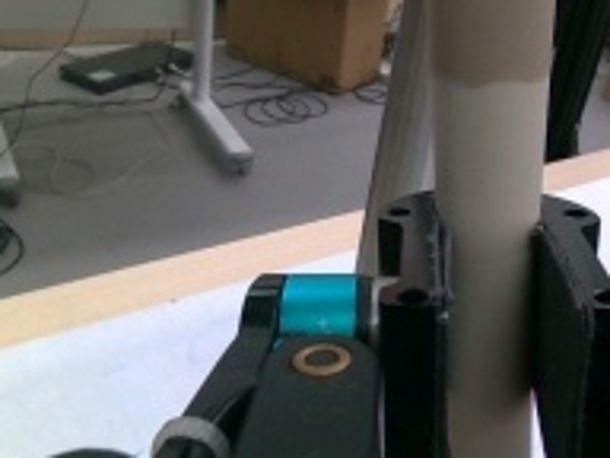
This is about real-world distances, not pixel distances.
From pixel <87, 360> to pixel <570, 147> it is 1.48 metres.
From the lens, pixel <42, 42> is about 2.54 metres away.
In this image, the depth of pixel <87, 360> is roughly 0.45 metres.
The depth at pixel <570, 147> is 1.66 metres.
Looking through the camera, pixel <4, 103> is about 2.20 metres away.
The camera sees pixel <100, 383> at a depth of 0.44 metres.
